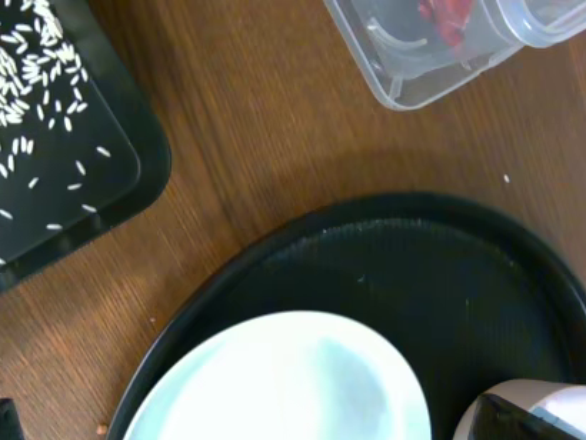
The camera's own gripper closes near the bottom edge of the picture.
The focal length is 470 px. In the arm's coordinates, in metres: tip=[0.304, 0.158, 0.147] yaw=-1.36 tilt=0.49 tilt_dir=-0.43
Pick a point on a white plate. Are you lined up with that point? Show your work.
White plate: pixel (277, 415)
Going straight down, the gripper lands at: (159, 301)
Offset right in the picture ~ 0.066 m
Offset up in the picture ~ -0.068 m
Picture right, in the arm's axes = (cos(yaw), sin(yaw)) = (cos(-1.36), sin(-1.36)) = (0.209, -0.978)
Picture up, in the arm's axes = (-sin(yaw), cos(yaw)) = (0.978, 0.209)
Move = offset right * picture right + offset up * picture up = 0.066 * (0.209, -0.978) + (-0.068) * (0.978, 0.209) = (-0.053, -0.079) m
Target = tip + move = (0.304, 0.158) + (-0.053, -0.079) = (0.251, 0.079) m
Distance to move = sqrt((-0.053)**2 + (-0.079)**2) = 0.095 m
Lined up (within 0.02 m)? 0.095 >= 0.02, so no
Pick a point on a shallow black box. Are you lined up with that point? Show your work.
Shallow black box: pixel (100, 200)
Going straight down, the gripper lands at: (159, 301)
Offset right in the picture ~ -0.029 m
Offset up in the picture ~ 0.052 m
Picture right, in the arm's axes = (cos(yaw), sin(yaw)) = (cos(-1.36), sin(-1.36)) = (0.209, -0.978)
Picture up, in the arm's axes = (-sin(yaw), cos(yaw)) = (0.978, 0.209)
Move = offset right * picture right + offset up * picture up = -0.029 * (0.209, -0.978) + 0.052 * (0.978, 0.209) = (0.045, 0.039) m
Target = tip + move = (0.304, 0.158) + (0.045, 0.039) = (0.349, 0.197) m
Distance to move = sqrt(0.045**2 + 0.039**2) = 0.060 m
Lined up (within 0.02 m)? 0.060 >= 0.02, so no
